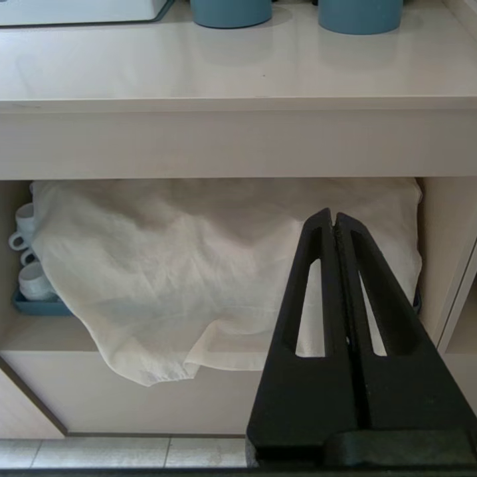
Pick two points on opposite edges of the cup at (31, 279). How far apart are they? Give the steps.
Real size: about 7.5 cm
Endpoints: (24, 266), (43, 300)
Size in the image = sqrt((43 - 24)^2 + (300 - 266)^2) = 39 px
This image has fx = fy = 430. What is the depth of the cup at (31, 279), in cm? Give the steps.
Distance from the camera = focal length * real size / size in the image = 430 * 7.5 / 39 = 82.7 cm
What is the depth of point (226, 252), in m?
0.751
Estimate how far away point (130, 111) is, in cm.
46.6
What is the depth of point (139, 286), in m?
0.791
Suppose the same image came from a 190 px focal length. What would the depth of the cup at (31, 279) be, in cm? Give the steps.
Distance from the camera = focal length * real size / size in the image = 190 * 7.5 / 39 = 36.5 cm
